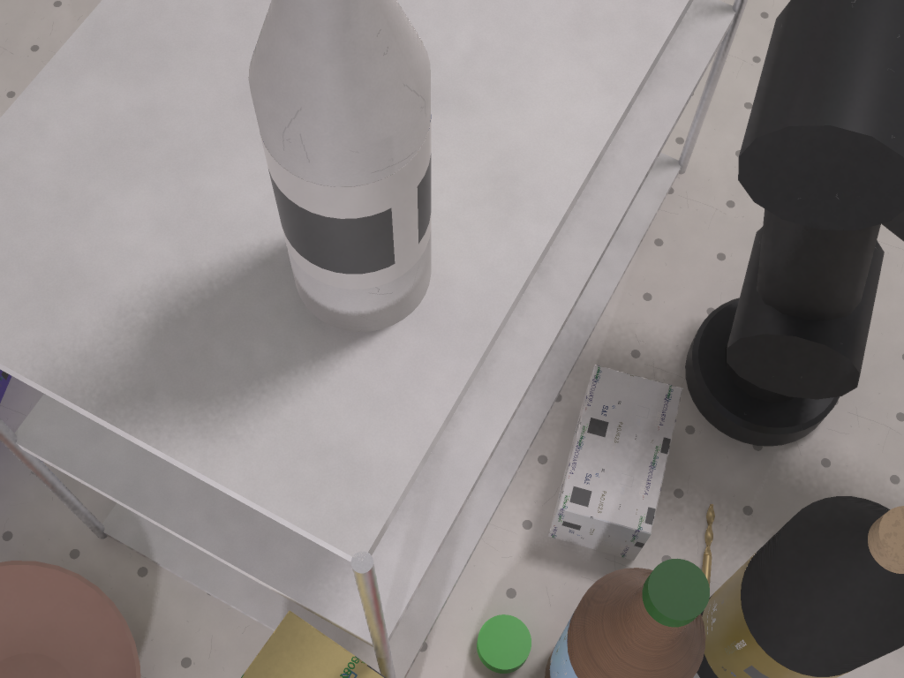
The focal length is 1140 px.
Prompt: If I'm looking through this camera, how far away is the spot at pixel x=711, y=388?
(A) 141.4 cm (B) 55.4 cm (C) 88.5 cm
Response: C

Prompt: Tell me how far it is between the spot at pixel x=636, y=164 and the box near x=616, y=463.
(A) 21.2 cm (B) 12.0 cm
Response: A

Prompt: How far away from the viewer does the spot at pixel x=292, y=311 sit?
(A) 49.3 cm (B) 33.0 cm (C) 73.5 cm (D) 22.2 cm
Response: A

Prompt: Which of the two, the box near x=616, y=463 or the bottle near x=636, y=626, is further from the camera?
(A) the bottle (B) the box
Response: B

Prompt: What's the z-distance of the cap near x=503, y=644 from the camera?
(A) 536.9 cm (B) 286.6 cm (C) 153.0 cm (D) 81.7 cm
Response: D

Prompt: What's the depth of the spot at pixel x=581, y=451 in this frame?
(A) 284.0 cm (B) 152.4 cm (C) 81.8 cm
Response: C

